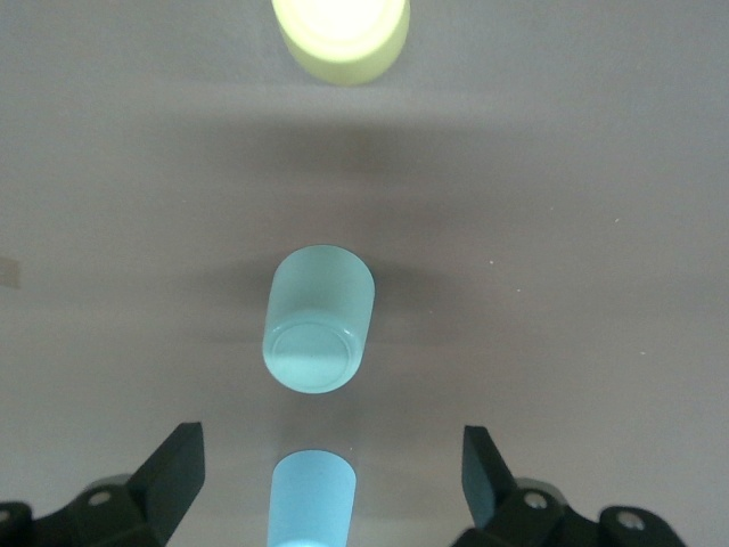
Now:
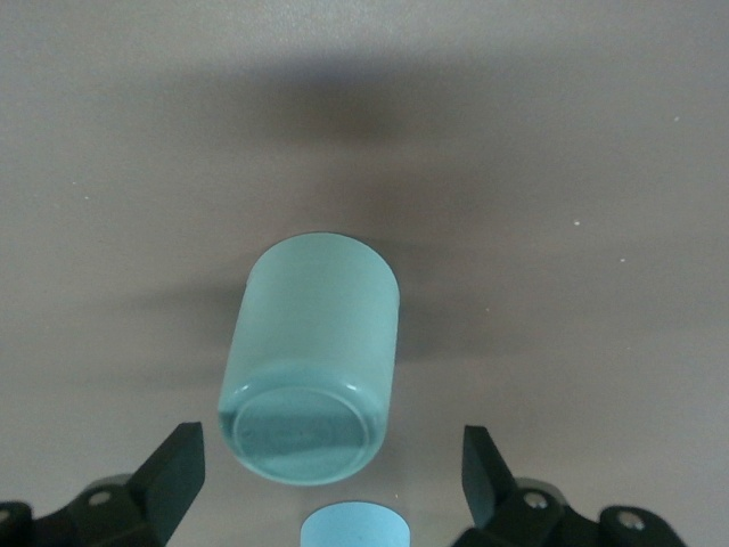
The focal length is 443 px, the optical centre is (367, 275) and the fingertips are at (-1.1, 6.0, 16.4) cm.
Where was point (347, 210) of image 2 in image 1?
[347, 231]
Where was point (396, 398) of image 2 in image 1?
[363, 369]
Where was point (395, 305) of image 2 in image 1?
[371, 301]
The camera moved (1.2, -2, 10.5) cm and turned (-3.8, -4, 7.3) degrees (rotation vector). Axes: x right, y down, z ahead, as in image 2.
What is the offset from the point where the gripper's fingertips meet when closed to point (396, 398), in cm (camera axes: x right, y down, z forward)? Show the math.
Match in image 1: (363, 369)
Lens distortion: small
With the camera's turn undone = (363, 369) rotated by (3.8, 4, -7.3) degrees = (404, 337)
Shift in y = 337 - 398 = -61 px
Pixels from centre = 337 - 275 = 62 px
Depth = (focal length · move down - pixels from centre · move ahead) / shift = (443 · (-2) - 62 · 10.5) / (-61) = (-886 - 651) / (-61) = -1537 / (-61) = 25.2 cm
Right of the camera = (x - centre x) · depth / focal length = (396 - 367) · 25.2 / 443 = 1.6 cm
Down from the camera = (y - centre y) · depth / focal length = (398 - 275) · 25.2 / 443 = 7.0 cm
From the fingertips = (right, down, depth) - fingertips = (1.6, 7.0, 25.2) - (-1.1, 6.0, 16.4) = (2.7, 1.0, 8.8) cm
Between the fingers? no
